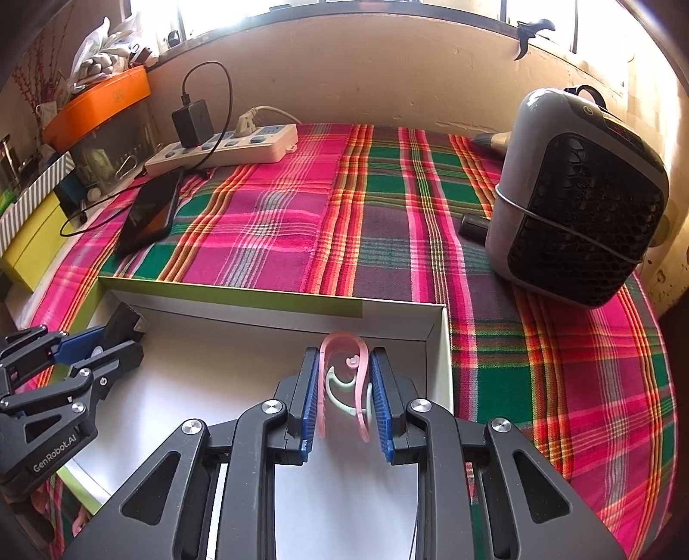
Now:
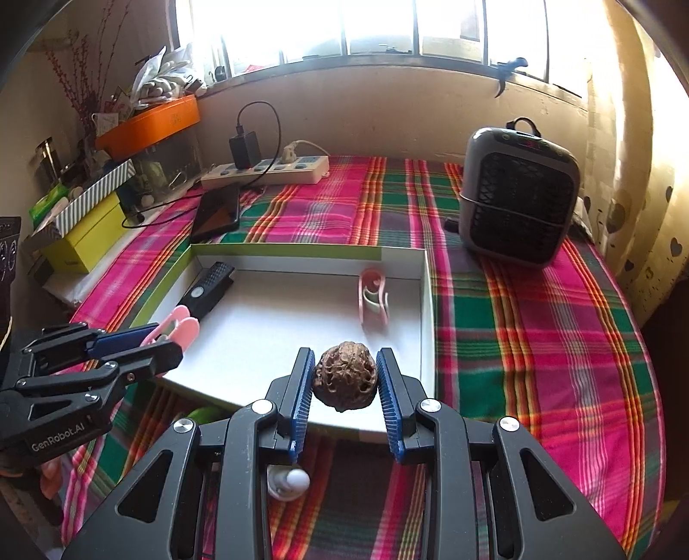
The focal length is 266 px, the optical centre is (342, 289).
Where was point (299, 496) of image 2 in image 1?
out of view
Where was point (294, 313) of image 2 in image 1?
[224, 400]
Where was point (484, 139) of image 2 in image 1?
[553, 108]
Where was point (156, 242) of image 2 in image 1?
[88, 255]
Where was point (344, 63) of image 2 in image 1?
[321, 12]
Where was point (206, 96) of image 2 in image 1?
[158, 65]
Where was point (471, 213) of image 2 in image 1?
[515, 227]
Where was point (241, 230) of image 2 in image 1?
[170, 239]
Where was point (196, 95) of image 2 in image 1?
[145, 66]
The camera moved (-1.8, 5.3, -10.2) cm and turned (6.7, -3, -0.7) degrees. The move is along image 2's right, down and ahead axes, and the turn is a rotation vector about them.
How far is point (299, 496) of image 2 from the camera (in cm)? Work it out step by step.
Match in image 1: out of view, so can't triangulate
Depth by eye ≈ 11.8 cm
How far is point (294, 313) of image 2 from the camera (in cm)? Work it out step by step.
Match in image 1: (224, 400)
Lens distortion: too large to triangulate
Depth by eye ≈ 22.1 cm
